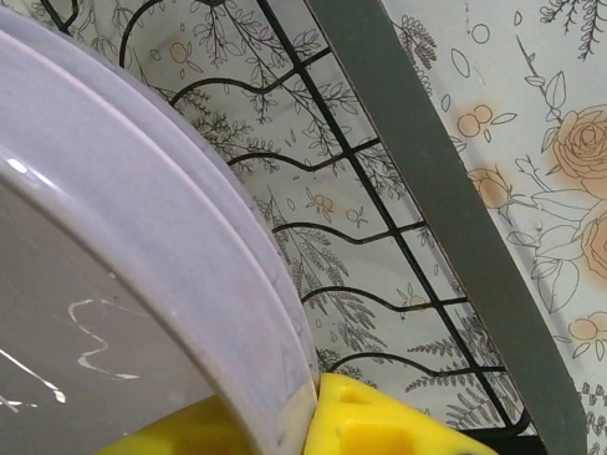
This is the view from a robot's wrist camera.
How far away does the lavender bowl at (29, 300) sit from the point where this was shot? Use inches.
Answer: ~5.4 inches
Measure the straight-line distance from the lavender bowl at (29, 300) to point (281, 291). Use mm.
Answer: ~97 millimetres
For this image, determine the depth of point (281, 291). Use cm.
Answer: ~8.1 centimetres
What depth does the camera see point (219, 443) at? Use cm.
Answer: ~7.1 centimetres
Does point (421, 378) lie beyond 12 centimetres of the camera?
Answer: Yes
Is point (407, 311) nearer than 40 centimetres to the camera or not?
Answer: Yes
